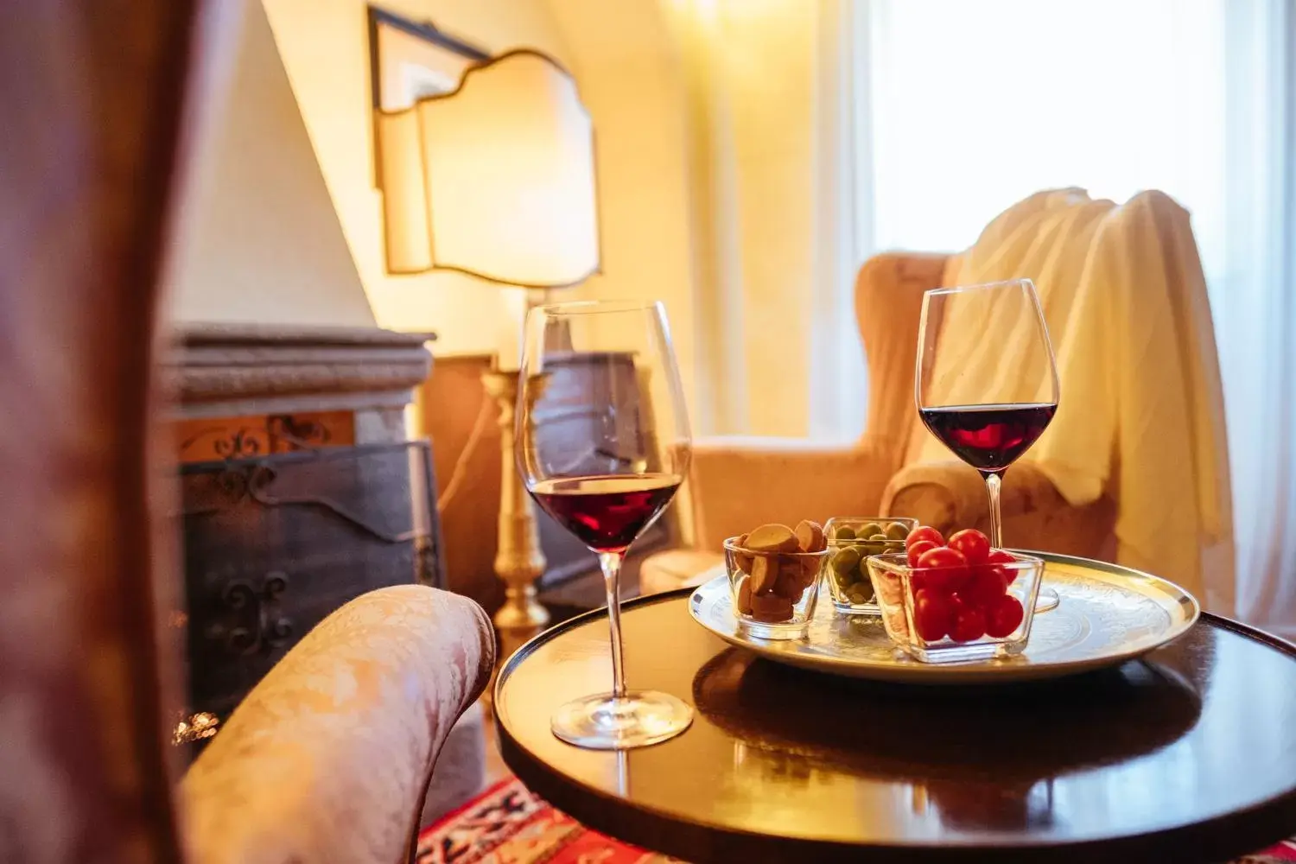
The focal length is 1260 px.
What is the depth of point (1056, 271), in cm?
167.7
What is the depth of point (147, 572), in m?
0.39
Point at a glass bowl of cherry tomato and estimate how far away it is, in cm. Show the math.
Pixel: (956, 597)
Opposite edges: (873, 587), (1034, 606)
Size in pixels = sqrt((1034 - 873)^2 + (606 - 587)^2) = 162 px
Actual size: about 9.0 cm
Depth = focal length * actual size / size in pixels = 1260 * 9.0 / 162 = 70.0 cm
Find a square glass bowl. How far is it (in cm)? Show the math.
Pixel: (938, 581)
Opposite edges: (878, 602), (1034, 613)
Size in pixels = sqrt((1034 - 878)^2 + (613 - 602)^2) = 156 px
Actual size: about 8.8 cm
Depth = focal length * actual size / size in pixels = 1260 * 8.8 / 156 = 71.1 cm
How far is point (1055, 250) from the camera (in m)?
1.69
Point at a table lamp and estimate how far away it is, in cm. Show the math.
Pixel: (495, 232)
Opposite edges: (490, 61), (521, 636)
Size in pixels = sqrt((521 - 490)^2 + (636 - 61)^2) = 576 px
Actual size: about 85.2 cm
Depth = focal length * actual size / size in pixels = 1260 * 85.2 / 576 = 186.4 cm
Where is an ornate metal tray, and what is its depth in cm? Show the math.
Pixel: (1054, 645)
Opposite edges: (704, 625), (1197, 614)
Size in pixels = sqrt((1197 - 704)^2 + (625 - 614)^2) = 493 px
Actual size: about 30.4 cm
Depth = focal length * actual size / size in pixels = 1260 * 30.4 / 493 = 77.7 cm
